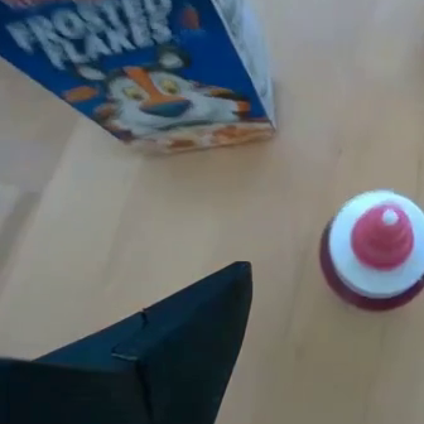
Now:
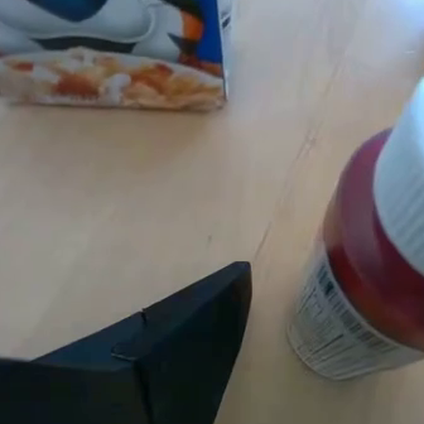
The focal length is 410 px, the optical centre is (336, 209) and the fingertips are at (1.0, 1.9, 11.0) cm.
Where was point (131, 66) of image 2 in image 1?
[212, 129]
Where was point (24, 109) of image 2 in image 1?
[155, 157]
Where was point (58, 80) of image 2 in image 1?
[171, 142]
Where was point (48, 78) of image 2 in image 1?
[166, 143]
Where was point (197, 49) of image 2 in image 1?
[249, 114]
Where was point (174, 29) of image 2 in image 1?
[233, 108]
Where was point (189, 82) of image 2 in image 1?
[249, 129]
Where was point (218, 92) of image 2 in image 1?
[268, 129]
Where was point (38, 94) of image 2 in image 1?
[161, 149]
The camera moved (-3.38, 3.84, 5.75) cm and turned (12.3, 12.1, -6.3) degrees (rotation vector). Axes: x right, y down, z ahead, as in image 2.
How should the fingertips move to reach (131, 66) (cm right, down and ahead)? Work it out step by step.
Same point in image 1: (212, 129)
Lens distortion: small
Corrected for the turn = (212, 129) rotated by (-12.3, -12.1, 6.3) degrees = (119, 196)
Parallax in y = 196 - 66 = 130 px
Pixels from centre = 196 - 209 = -13 px
Depth = (focal length · move down - pixels from centre · move ahead) / parallax = (410 · 3.84 - (-13) · 5.75) / 130 = (1574.4 - (-74.75)) / 130 = 1649.15 / 130 = 12.7 cm
Right of the camera = (x - centre x) · depth / focal length = (131 - 336) · 12.7 / 410 = -6.3 cm
Down from the camera = (y - centre y) · depth / focal length = (66 - 209) · 12.7 / 410 = -4.4 cm
From the fingertips = (right, down, depth) - fingertips = (-6.3, -4.4, 12.7) - (1.0, 1.9, 11.0) = (-7.3, -6.3, 1.7) cm
Is that point where the fingertips would close? no
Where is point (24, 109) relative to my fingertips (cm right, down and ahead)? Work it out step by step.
Same point in image 1: (155, 157)
Lens distortion: small
Corrected for the turn = (155, 157) rotated by (-12.3, -12.1, 6.3) degrees = (45, 218)
Parallax in y = 218 - 109 = 109 px
Pixels from centre = 218 - 209 = 9 px
Depth = (focal length · move down - pixels from centre · move ahead) / parallax = (410 · 3.84 - 9 · 5.75) / 109 = (1574.4 - 51.75) / 109 = 1522.65 / 109 = 14.0 cm
Right of the camera ≈ -10.8 cm
Down from the camera ≈ -3.5 cm
From the fingertips = (right, down, depth) - fingertips = (-10.8, -3.5, 14.0) - (1.0, 1.9, 11.0) = (-11.8, -5.4, 3.0) cm
Is that point where the fingertips would close? no
